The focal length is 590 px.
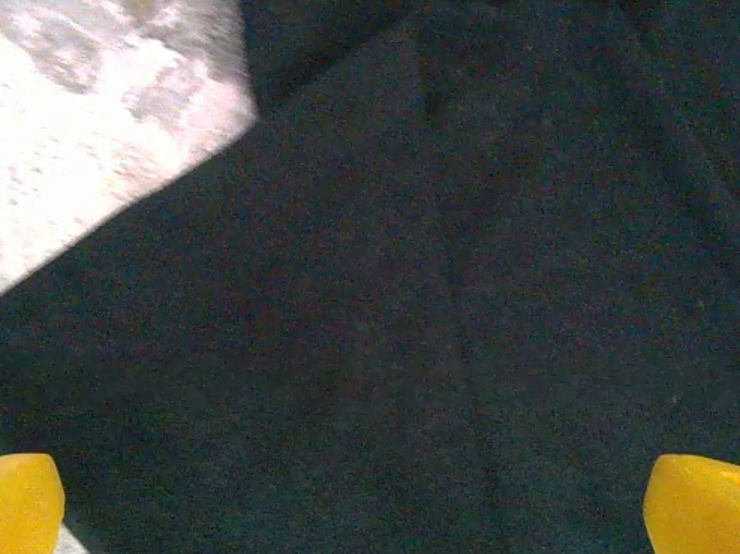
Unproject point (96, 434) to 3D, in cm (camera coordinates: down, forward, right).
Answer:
(3.9, 14.3, -6.8)

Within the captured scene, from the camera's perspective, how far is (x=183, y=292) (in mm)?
153

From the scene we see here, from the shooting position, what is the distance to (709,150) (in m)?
0.21

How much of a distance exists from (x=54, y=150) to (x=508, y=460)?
155 millimetres

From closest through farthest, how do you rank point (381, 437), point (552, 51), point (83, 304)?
point (83, 304) < point (381, 437) < point (552, 51)

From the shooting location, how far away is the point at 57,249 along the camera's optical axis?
0.471 feet

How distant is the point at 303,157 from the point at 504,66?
7.5 centimetres

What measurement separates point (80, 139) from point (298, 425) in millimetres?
95

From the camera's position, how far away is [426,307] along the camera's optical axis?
0.17 meters

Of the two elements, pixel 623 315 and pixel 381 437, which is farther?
pixel 623 315

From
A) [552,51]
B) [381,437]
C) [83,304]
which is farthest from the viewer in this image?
[552,51]

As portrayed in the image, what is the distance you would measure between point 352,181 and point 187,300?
0.06 m

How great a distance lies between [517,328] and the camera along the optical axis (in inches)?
7.27

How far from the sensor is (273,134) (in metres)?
0.16

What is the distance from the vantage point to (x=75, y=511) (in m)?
0.14

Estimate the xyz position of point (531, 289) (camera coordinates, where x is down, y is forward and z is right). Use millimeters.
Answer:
(4, 187, 50)

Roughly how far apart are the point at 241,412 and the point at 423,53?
0.12 m

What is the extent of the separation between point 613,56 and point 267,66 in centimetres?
12.0

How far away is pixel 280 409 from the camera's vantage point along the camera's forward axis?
159 mm

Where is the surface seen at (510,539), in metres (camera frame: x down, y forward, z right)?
(0.079, 0.178, 0.042)

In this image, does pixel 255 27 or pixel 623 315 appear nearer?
pixel 255 27

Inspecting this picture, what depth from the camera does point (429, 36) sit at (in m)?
0.18
